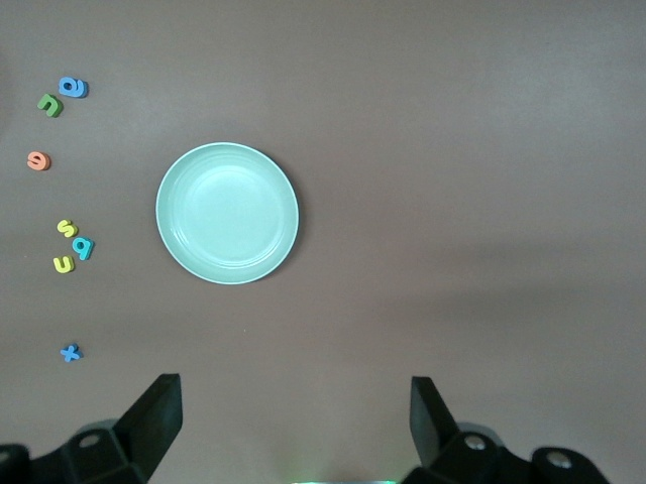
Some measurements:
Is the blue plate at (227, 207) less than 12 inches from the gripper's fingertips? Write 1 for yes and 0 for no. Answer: 0
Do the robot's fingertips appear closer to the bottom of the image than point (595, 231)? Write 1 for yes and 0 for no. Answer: 1
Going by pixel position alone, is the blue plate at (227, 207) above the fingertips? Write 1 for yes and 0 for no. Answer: 1
